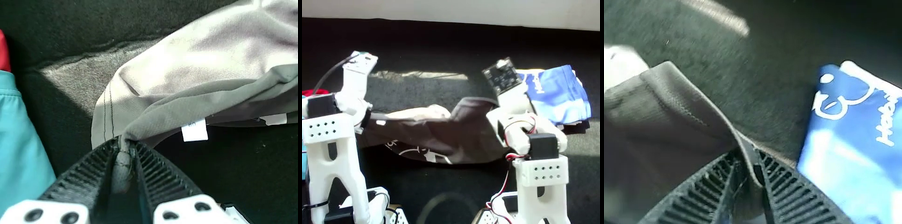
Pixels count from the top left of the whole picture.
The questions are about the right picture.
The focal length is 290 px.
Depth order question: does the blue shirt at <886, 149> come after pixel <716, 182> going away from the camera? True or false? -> True.
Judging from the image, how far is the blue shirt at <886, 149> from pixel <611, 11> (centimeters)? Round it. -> Around 31 centimeters.
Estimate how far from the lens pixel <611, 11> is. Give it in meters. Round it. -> 0.30 meters.
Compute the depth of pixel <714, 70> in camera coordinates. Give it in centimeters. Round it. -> Roughly 31 centimeters from the viewpoint.
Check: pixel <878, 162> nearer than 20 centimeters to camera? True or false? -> False.
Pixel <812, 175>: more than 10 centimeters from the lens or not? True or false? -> True.
